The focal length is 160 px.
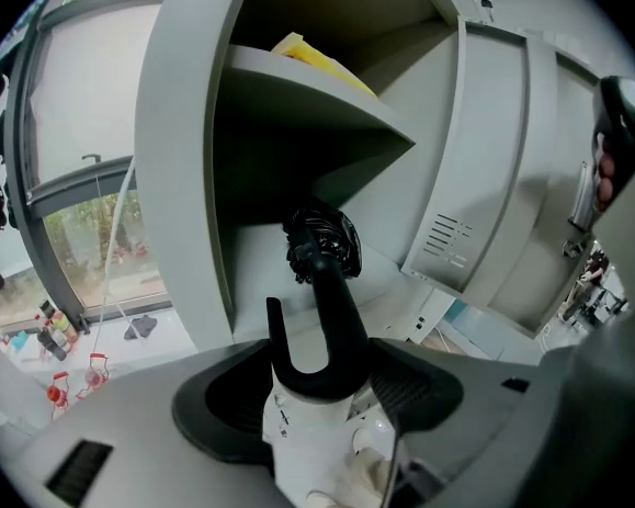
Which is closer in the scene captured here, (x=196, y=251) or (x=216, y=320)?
(x=196, y=251)

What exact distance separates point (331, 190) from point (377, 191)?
0.141 m

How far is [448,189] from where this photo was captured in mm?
187

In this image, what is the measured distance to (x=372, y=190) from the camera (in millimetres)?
299

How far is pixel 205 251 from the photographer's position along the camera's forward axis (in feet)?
0.275

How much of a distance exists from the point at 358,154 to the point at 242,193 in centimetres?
32.3

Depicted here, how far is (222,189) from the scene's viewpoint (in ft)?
1.309

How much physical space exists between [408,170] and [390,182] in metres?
0.038

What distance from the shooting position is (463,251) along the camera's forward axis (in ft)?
0.624

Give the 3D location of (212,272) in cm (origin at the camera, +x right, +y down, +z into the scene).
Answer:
(-6.4, 1.1, 9.0)

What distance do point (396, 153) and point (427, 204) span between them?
103 millimetres

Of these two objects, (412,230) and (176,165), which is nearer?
(176,165)

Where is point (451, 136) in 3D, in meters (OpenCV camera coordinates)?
(0.176, -0.158, 0.157)

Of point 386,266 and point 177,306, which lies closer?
point 177,306

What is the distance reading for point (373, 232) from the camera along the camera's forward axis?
1.031 feet

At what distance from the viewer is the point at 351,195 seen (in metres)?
0.346

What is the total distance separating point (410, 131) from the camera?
19.1cm

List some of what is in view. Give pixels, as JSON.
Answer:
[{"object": "shelf", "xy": [298, 99]}]
